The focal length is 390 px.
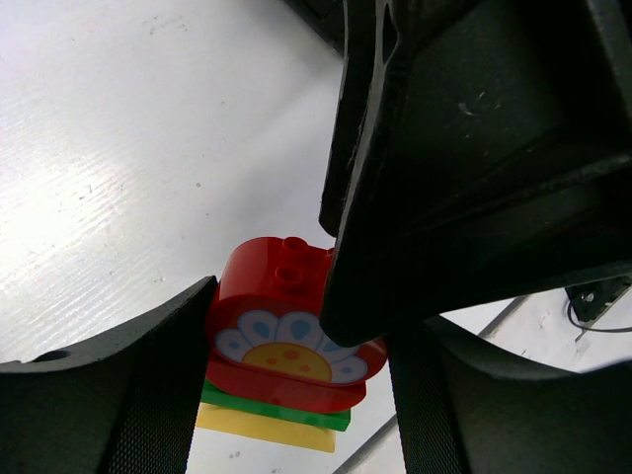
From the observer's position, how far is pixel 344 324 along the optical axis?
0.102 metres

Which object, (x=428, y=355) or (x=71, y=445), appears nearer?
(x=71, y=445)

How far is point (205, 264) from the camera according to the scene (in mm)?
297

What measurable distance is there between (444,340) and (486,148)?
0.043 metres

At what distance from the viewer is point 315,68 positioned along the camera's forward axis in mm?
313

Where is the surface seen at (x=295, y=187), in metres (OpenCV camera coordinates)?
(-0.015, -0.043, 0.317)

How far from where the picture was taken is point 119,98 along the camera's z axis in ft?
0.871

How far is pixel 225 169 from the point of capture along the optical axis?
0.970 ft

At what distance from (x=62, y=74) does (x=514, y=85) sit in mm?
286

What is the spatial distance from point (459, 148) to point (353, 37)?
2.82 inches

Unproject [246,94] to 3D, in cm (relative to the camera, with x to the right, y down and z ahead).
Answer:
(-5.2, -11.1, 29.6)

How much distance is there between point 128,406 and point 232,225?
0.229 meters

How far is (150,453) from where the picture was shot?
8.9 centimetres

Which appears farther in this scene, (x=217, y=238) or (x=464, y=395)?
(x=217, y=238)

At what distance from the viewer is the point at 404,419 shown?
0.110 m

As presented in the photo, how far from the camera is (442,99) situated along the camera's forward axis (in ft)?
0.227

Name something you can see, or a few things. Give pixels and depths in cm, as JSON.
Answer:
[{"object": "green brick", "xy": [297, 418], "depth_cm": 15.7}]

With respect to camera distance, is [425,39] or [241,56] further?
[241,56]
